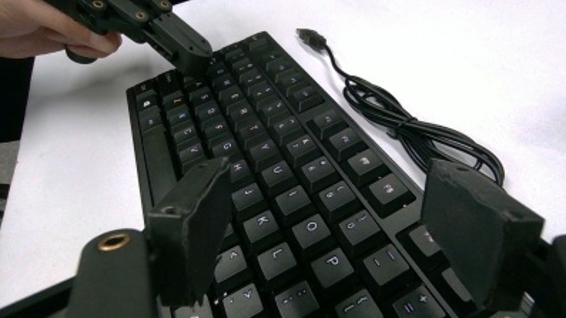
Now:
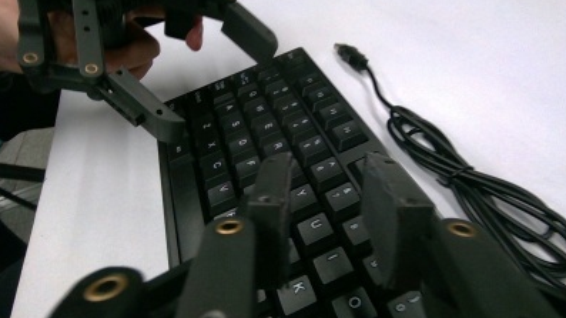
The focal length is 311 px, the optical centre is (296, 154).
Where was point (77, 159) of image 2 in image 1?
[49, 142]
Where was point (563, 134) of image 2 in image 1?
[493, 90]
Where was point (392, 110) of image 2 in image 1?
[348, 79]
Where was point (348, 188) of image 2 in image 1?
[306, 139]
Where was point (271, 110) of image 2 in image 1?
[237, 83]
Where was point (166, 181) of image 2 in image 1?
[138, 150]
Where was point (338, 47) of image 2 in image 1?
[299, 31]
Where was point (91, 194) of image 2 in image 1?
[65, 171]
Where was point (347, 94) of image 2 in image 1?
[306, 68]
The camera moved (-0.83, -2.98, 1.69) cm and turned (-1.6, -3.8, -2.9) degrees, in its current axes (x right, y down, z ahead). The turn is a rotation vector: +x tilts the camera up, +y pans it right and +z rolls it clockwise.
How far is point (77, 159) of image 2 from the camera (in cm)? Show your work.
Match in image 1: (49, 142)
Lens distortion: small
Corrected for the turn = (49, 142) rotated by (1.6, 3.8, 2.9) degrees = (82, 123)
Disparity in y = 123 − 159 = -36 px
Pixels from centre = 123 − 154 = -31 px
Depth = (focal length × move down − pixels from centre × move ahead) ÷ disparity = (311 × (-2.98) − (-31) × 1.69) ÷ (-36) = (-926.78 − (-52.39)) ÷ (-36) = -874.39 ÷ (-36) = 24.3 cm
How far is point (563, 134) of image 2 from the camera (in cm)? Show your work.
Match in image 1: (493, 90)
Lens distortion: small
Corrected for the turn = (493, 90) rotated by (1.6, 3.8, 2.9) degrees = (528, 89)
Disparity in y = 89 − 134 = -45 px
Pixels from centre = 89 − 154 = -65 px
Depth = (focal length × move down − pixels from centre × move ahead) ÷ disparity = (311 × (-2.98) − (-65) × 1.69) ÷ (-45) = (-926.78 − (-109.85)) ÷ (-45) = -816.93 ÷ (-45) = 18.2 cm
